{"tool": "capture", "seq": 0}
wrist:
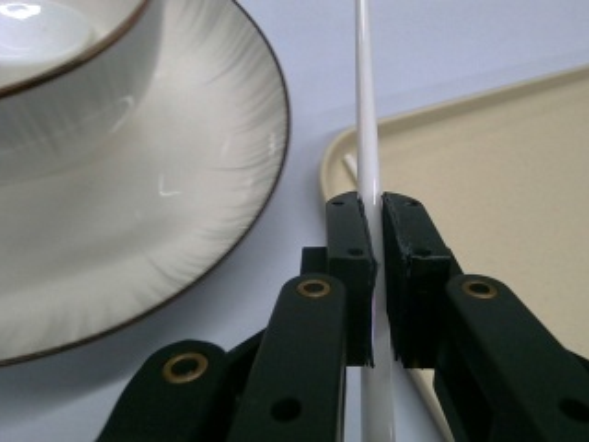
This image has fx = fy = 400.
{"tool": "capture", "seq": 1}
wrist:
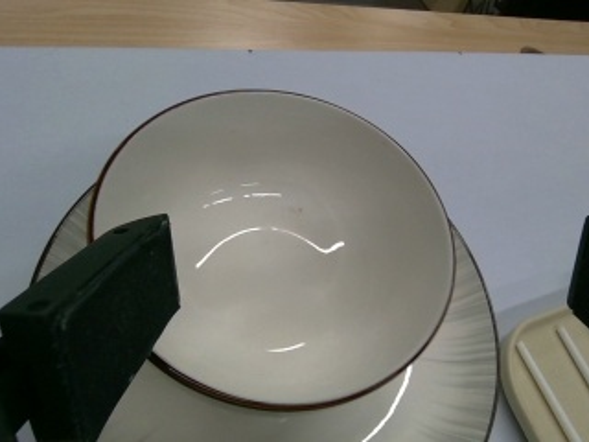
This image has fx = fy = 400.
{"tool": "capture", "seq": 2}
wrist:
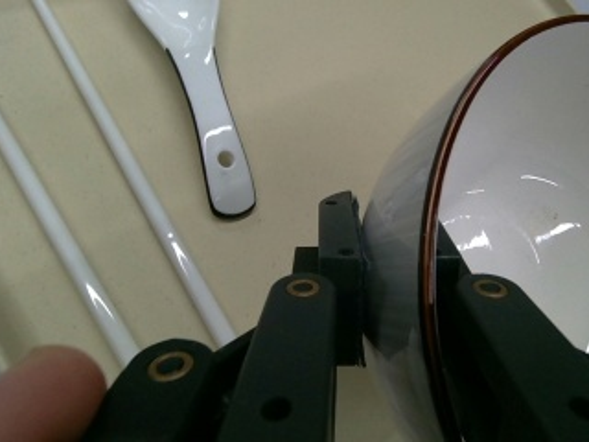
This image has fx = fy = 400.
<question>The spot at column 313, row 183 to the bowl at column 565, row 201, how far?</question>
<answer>4.2 inches or so.</answer>
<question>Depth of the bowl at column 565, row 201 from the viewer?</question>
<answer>6.2 inches, roughly.</answer>
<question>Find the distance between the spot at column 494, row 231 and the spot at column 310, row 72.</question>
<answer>4.3 inches</answer>
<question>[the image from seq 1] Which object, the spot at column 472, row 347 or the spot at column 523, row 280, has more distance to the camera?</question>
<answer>It's the spot at column 523, row 280.</answer>
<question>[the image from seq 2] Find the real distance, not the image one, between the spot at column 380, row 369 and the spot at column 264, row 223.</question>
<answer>Best guess: 3.2 inches.</answer>
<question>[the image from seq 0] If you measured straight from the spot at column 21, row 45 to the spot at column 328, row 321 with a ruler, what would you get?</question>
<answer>Roughly 7.4 inches in a straight line.</answer>
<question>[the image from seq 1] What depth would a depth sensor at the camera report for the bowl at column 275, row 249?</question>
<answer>Approximately 7.7 inches.</answer>
